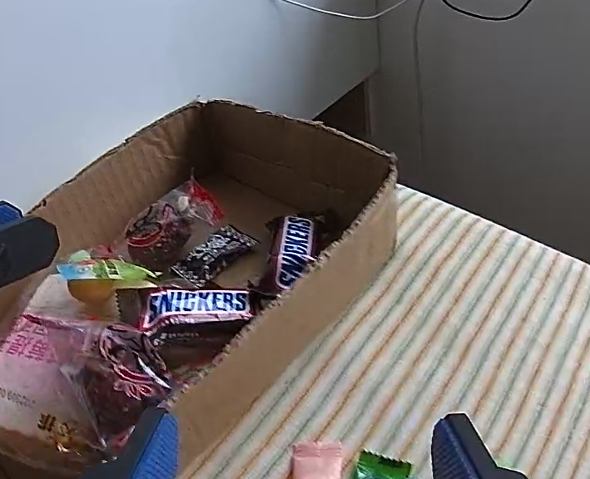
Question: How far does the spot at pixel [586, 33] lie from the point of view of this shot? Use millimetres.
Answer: 496 mm.

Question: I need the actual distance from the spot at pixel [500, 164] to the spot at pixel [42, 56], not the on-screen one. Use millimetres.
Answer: 592 mm.

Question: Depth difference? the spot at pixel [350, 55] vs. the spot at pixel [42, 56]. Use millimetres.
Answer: 328 mm.

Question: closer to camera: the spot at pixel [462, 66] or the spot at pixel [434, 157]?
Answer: The spot at pixel [462, 66].

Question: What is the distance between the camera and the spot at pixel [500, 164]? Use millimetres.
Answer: 687 mm.

